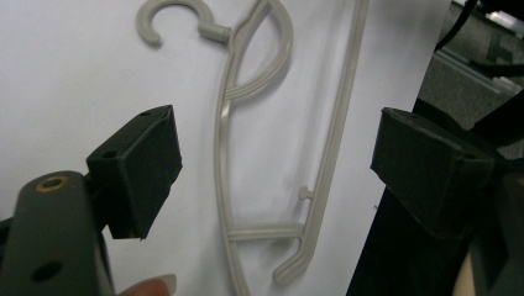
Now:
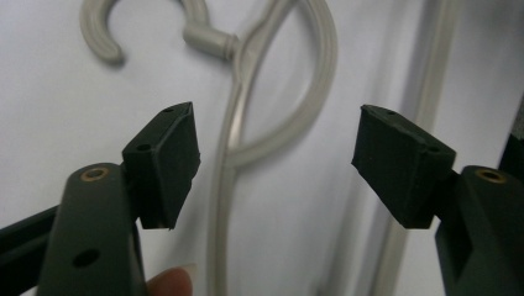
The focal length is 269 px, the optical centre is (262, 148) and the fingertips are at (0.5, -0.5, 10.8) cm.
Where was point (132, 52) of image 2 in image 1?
[167, 39]
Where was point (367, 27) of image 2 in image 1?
[316, 26]
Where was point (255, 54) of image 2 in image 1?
[242, 40]
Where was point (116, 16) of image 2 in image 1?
[156, 19]
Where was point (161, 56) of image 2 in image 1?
[183, 42]
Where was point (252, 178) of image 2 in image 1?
[247, 109]
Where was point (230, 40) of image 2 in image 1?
[226, 30]
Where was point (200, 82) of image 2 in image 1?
[208, 57]
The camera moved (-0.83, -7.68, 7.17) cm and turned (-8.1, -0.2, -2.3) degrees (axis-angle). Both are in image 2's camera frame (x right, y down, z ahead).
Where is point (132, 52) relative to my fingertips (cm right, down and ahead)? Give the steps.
Same point in image 1: (167, 39)
Lens distortion: small
With the camera's turn undone = (167, 39) rotated by (8.1, 0.2, 2.3) degrees = (167, -12)
Parallax in y = -12 - 52 = -64 px
Pixels from centre = -12 - 148 = -160 px
Depth = (focal length · move down - pixels from centre · move ahead) / parallax = (269 · (-7.68) - (-160) · 7.17) / (-64) = (-2065.92 - (-1147.2)) / (-64) = -918.72 / (-64) = 14.4 cm
Right of the camera = (x - centre x) · depth / focal length = (132 - 262) · 14.4 / 269 = -7.0 cm
Down from the camera = (y - centre y) · depth / focal length = (52 - 148) · 14.4 / 269 = -5.1 cm
Offset = (right, down, depth) - fingertips = (-7.0, -5.1, 14.4) - (0.5, -0.5, 10.8) = (-7.5, -4.6, 3.6) cm
Would closing now pinch that exact spot? no
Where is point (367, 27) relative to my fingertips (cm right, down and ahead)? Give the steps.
Same point in image 1: (316, 26)
Lens distortion: small
With the camera's turn undone = (316, 26) rotated by (8.1, 0.2, 2.3) degrees = (327, -21)
Parallax in y = -21 - 27 = -48 px
Pixels from centre = -21 - 148 = -169 px
Depth = (focal length · move down - pixels from centre · move ahead) / parallax = (269 · (-7.68) - (-169) · 7.17) / (-48) = (-2065.92 - (-1211.73)) / (-48) = -854.19 / (-48) = 17.8 cm
Right of the camera = (x - centre x) · depth / focal length = (367 - 262) · 17.8 / 269 = 6.9 cm
Down from the camera = (y - centre y) · depth / focal length = (27 - 148) · 17.8 / 269 = -8.0 cm
Offset = (right, down, depth) - fingertips = (6.9, -8.0, 17.8) - (0.5, -0.5, 10.8) = (6.4, -7.5, 7.0) cm
Would closing now pinch that exact spot? no
